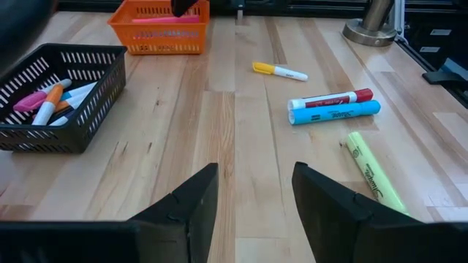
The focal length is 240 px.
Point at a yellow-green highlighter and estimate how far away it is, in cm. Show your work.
Location: (385, 194)
Edges: (367, 182), (384, 172)
Apparent size = √((384 - 367)² + (182 - 172)²) = 20 px
Actual size ≈ 1.8 cm
Depth = focal length · actual size / apparent size = 240 · 1.8 / 20 = 21.6 cm
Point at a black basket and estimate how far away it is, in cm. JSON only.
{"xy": [86, 64], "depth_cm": 31.7}
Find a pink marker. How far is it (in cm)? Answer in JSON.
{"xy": [31, 101], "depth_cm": 26.7}
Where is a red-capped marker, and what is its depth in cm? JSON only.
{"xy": [358, 96], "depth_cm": 31.1}
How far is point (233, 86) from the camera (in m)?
0.341
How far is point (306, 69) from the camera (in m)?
0.381
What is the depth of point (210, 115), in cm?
29.7
